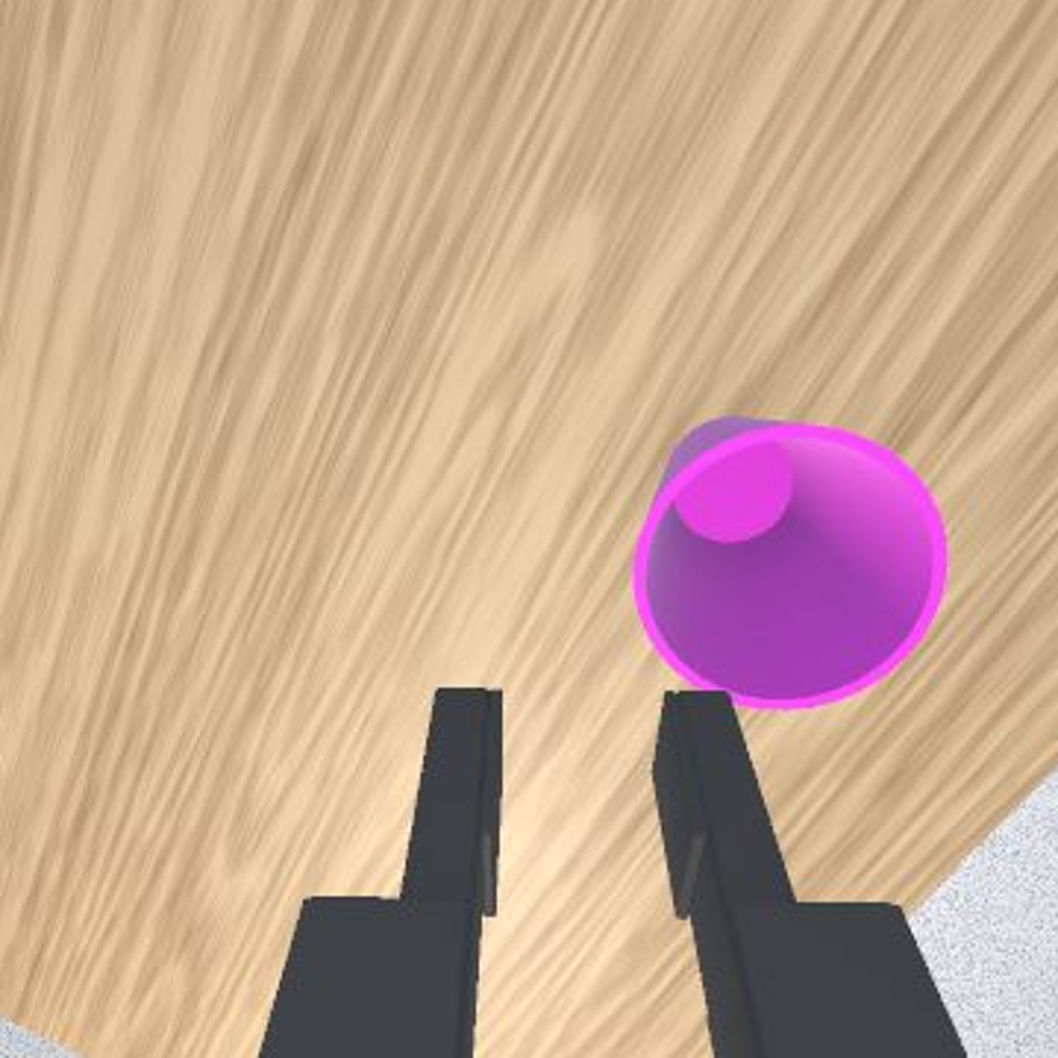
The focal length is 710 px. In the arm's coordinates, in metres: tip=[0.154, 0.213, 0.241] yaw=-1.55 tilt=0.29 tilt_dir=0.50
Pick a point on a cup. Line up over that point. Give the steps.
Cup: pixel (786, 562)
Going straight down, the gripper lands at: (609, 522)
Gap right in the picture ≈ 0.060 m
Gap up in the picture ≈ -0.001 m
Picture right, in the arm's axes = (cos(yaw), sin(yaw)) = (cos(-1.55), sin(-1.55)) = (0.021, -1.000)
Picture up, in the arm's axes = (-sin(yaw), cos(yaw)) = (1.000, 0.021)
Move = gap right * picture right + gap up * picture up = 0.060 * (0.021, -1.000) + (-0.001) * (1.000, 0.021) = (0.000, -0.060) m
Goal = tip + move = (0.154, 0.213) + (0.000, -0.060) = (0.154, 0.153) m
Distance to move = sqrt(0.000^2 + (-0.060)^2) = 0.060 m
Lined up already (within 0.02 m)? 0.060 >= 0.02, so no
